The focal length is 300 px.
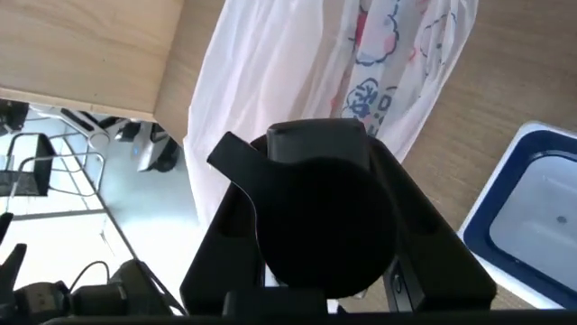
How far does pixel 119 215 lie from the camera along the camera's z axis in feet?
8.136

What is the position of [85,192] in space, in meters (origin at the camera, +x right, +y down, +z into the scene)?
(-1.956, 0.305, 2.804)

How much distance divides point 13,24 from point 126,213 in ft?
7.412

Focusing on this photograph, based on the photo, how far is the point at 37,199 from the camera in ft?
8.381

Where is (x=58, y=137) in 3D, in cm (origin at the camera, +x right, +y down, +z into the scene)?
(-240.8, -24.5, 304.3)

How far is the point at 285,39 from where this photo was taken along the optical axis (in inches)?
11.74

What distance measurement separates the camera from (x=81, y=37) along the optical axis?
48.7 centimetres

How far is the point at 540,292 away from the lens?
174 mm

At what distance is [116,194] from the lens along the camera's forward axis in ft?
8.376

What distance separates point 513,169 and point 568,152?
1.04 inches

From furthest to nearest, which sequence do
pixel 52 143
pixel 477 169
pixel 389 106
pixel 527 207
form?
pixel 52 143
pixel 389 106
pixel 477 169
pixel 527 207

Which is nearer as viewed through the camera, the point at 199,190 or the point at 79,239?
the point at 199,190

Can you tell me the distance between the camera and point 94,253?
2405 millimetres

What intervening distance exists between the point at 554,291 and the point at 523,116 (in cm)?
13.1

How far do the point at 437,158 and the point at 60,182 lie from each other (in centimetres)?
340.8

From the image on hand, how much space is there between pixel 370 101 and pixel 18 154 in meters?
3.488

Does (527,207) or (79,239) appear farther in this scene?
(79,239)

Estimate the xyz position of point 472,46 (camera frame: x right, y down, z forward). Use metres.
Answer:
(0.163, -0.101, 0.258)

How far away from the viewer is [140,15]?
0.524 meters

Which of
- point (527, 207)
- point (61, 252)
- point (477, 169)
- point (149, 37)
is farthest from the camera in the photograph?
point (61, 252)

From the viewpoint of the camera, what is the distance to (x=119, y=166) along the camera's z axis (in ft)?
8.381

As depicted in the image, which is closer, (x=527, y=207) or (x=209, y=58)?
(x=527, y=207)

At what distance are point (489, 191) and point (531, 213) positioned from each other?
25 millimetres
